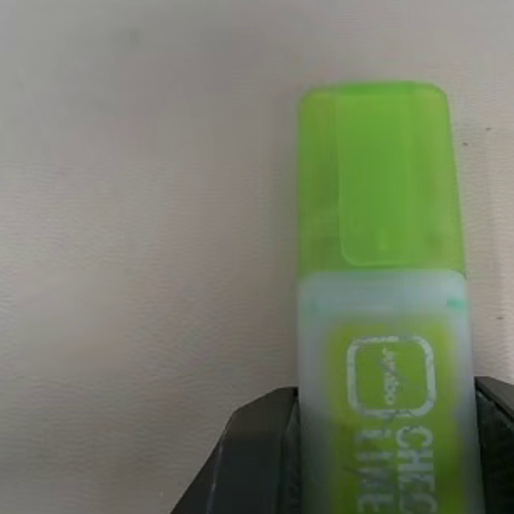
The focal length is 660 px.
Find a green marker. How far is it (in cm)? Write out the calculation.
Location: (385, 432)
Edges: (302, 419), (475, 416)
Size in pixels = √((475 − 302)² + (419 − 416)²) = 173 px
Real size ≈ 2.2 cm
Distance from the camera = focal length × real size ÷ size in pixels = 660 × 2.2 ÷ 173 = 8.4 cm
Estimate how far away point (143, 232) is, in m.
0.111
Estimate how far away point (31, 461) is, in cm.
10.0
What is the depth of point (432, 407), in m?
0.084
